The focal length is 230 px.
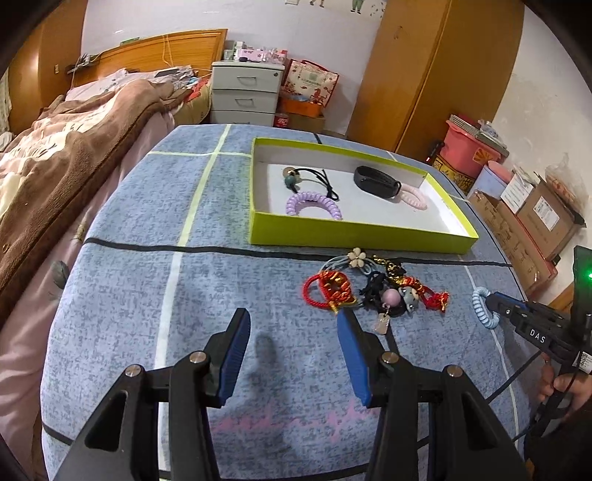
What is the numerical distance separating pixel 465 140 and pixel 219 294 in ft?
3.83

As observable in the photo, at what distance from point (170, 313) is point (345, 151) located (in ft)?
0.91

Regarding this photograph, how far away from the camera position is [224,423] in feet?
0.31

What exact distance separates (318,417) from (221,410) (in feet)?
0.18

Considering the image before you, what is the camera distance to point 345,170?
0.29m

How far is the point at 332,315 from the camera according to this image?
0.507 ft

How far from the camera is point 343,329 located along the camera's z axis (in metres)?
0.10

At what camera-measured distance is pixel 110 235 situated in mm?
152

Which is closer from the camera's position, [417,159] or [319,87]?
[417,159]

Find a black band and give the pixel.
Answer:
(377, 180)

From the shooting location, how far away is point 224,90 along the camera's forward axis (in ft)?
3.21

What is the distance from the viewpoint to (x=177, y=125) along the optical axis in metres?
0.75

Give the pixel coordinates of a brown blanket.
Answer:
(74,148)

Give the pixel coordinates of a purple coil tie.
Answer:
[315, 203]

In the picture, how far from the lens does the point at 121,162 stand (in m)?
0.41

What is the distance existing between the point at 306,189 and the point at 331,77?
1.50 meters

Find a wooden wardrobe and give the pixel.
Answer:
(426, 73)

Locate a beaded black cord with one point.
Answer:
(307,175)

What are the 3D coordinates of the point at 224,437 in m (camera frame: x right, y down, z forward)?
(-0.036, 0.098, 0.089)

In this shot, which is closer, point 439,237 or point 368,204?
point 439,237

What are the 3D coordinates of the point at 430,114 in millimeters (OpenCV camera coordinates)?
(674, -681, 800)

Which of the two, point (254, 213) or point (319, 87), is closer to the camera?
point (254, 213)

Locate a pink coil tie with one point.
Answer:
(414,198)
